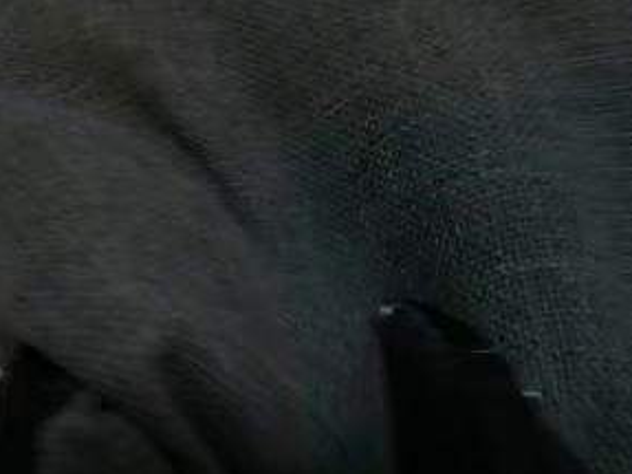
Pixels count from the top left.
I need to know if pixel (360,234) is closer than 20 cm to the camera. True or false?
True
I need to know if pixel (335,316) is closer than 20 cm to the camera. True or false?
True
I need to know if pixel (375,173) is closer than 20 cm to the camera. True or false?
True
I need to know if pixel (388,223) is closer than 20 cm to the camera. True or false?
True
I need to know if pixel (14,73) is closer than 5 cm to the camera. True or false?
False
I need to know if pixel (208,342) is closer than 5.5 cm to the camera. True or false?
False
